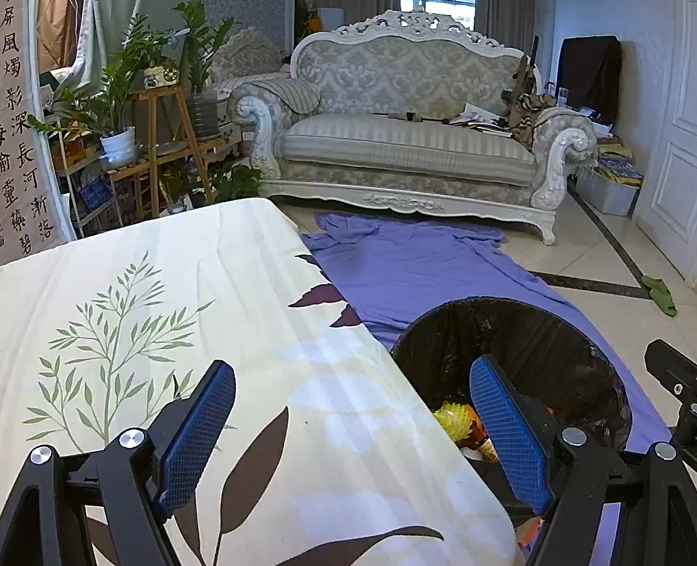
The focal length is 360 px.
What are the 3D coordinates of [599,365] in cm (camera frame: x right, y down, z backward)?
(29.7, 10.1, -34.0)

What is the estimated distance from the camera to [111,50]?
1037 mm

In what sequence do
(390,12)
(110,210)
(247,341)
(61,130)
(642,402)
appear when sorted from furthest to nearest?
(390,12)
(110,210)
(61,130)
(642,402)
(247,341)

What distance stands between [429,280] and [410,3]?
535.8 centimetres

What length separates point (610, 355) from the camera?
103.9 cm

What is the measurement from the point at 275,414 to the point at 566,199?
2.760 metres

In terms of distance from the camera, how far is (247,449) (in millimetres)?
198

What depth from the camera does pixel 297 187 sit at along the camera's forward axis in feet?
5.900

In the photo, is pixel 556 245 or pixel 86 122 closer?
pixel 86 122

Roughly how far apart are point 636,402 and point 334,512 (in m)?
1.226

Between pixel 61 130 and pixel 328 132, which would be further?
pixel 328 132

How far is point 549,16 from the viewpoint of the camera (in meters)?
3.337

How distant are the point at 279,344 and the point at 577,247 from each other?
1966 mm

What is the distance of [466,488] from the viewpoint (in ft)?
0.581

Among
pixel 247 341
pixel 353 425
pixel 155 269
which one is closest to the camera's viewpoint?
pixel 353 425

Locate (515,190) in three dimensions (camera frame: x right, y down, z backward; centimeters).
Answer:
(83.0, -45.2, -159.1)

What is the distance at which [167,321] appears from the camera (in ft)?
0.944

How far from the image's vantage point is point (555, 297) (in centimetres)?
130.7

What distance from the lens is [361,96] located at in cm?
202.3

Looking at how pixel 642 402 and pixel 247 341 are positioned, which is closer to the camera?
pixel 247 341

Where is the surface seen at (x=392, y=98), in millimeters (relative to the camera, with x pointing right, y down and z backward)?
(273, -1142, -1993)

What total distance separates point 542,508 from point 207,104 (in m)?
1.644

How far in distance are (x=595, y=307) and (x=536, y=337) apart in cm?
118.7
